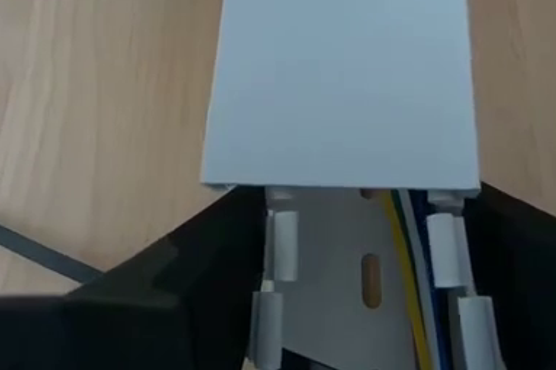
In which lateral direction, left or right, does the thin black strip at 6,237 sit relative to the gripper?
left
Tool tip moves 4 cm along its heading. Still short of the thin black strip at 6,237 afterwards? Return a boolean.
false
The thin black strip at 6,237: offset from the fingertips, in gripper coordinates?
10.7 cm to the left; 2.8 cm down; 2.4 cm forward
